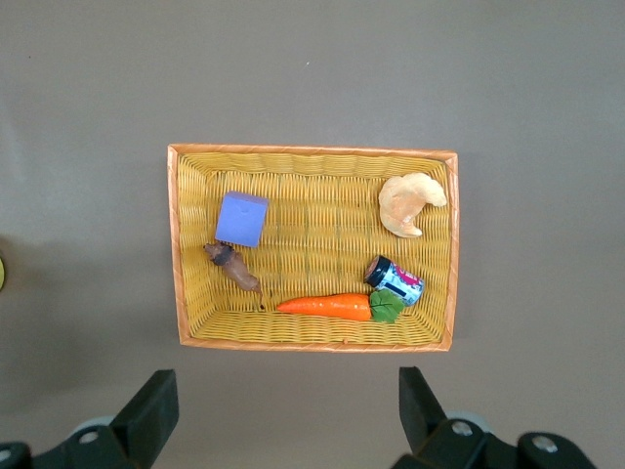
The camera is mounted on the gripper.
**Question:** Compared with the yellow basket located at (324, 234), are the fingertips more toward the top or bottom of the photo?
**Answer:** bottom

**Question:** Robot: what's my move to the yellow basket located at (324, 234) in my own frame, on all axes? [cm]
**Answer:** right by 3.0 cm / up by 1.4 cm / forward by 41.9 cm

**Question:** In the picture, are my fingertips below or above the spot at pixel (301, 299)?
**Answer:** below

